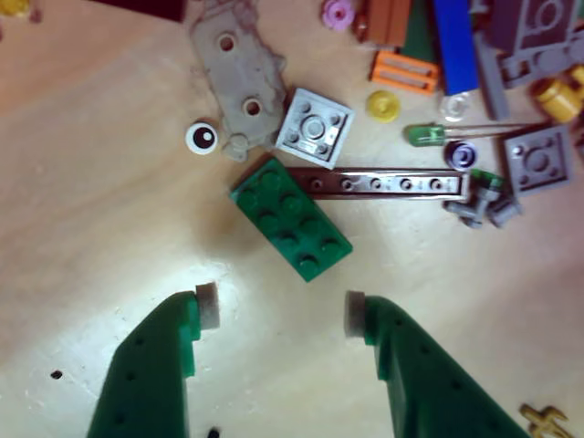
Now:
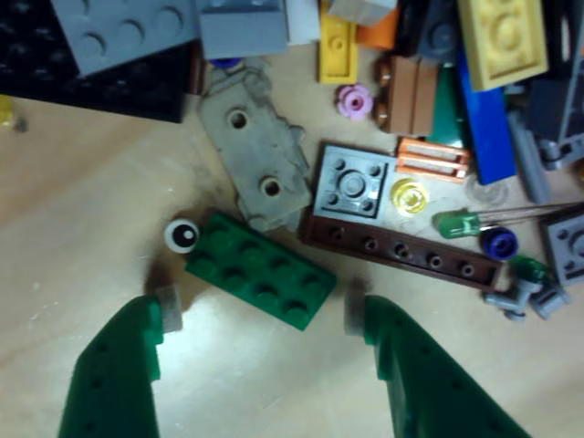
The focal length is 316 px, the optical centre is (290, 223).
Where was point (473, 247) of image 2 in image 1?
[437, 159]
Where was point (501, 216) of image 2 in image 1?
[464, 132]
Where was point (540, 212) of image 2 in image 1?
[500, 130]
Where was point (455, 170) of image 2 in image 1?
[426, 84]
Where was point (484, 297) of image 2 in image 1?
[446, 206]
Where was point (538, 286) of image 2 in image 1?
[496, 195]
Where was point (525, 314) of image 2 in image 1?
[482, 222]
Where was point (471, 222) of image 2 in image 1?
[437, 132]
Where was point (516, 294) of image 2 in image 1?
[475, 203]
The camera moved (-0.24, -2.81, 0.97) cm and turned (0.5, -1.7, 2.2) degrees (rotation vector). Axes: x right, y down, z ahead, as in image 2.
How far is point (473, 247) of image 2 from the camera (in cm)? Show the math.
Match in image 1: (437, 159)
Lens distortion: small
With the camera's turn undone = (437, 159) rotated by (-0.5, 1.7, -2.2) degrees = (446, 155)
Shift in y = 155 - 247 = -92 px
Pixels from centre = 155 - 223 = -68 px
Depth = (focal length * move down - pixels from centre * move ahead) / shift = (316 * (-2.81) - (-68) * 0.97) / (-92) = (-887.96 - (-65.96)) / (-92) = -822 / (-92) = 8.9 cm
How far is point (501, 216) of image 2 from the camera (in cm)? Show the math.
Match in image 1: (464, 132)
Lens distortion: small
With the camera's turn undone = (464, 132) rotated by (-0.5, 1.7, -2.2) degrees = (472, 127)
Shift in y = 127 - 216 = -89 px
Pixels from centre = 127 - 223 = -96 px
Depth = (focal length * move down - pixels from centre * move ahead) / shift = (316 * (-2.81) - (-96) * 0.97) / (-89) = (-887.96 - (-93.12)) / (-89) = -794.84 / (-89) = 8.9 cm
